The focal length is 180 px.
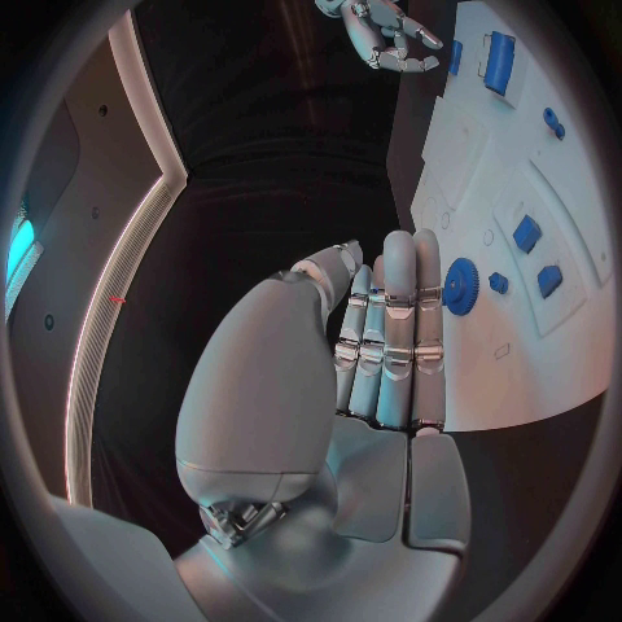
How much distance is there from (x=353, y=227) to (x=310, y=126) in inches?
29.20

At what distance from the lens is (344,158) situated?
1039 mm

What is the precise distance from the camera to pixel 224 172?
1147mm

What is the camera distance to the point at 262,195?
100.8cm

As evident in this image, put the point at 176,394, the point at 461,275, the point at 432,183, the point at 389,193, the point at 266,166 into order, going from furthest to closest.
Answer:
the point at 266,166 → the point at 389,193 → the point at 176,394 → the point at 432,183 → the point at 461,275

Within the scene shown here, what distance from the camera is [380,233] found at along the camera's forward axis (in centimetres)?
80.4

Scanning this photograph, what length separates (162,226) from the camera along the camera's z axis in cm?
110.3

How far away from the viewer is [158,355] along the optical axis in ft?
2.47

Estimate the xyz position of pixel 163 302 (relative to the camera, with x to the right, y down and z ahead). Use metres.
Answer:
(-0.931, -0.042, 0.855)

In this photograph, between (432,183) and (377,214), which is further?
(377,214)

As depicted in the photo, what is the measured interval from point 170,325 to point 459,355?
118.3cm

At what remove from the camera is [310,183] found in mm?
989

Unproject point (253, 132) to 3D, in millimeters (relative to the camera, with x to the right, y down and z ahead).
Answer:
(-467, -1108, 1044)

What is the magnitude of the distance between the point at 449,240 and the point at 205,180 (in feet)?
5.62

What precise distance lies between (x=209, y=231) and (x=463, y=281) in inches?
48.91

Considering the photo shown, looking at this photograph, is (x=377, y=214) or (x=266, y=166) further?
(x=266, y=166)

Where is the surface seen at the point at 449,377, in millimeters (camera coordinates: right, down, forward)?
(193, 76, 197)

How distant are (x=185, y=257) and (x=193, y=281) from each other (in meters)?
0.21

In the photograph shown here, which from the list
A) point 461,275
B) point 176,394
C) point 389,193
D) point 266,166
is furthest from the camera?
point 266,166

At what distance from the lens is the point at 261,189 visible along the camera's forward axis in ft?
3.37

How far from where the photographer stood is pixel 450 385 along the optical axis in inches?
7.48

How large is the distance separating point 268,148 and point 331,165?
0.51 m

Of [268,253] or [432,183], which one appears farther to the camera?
[268,253]
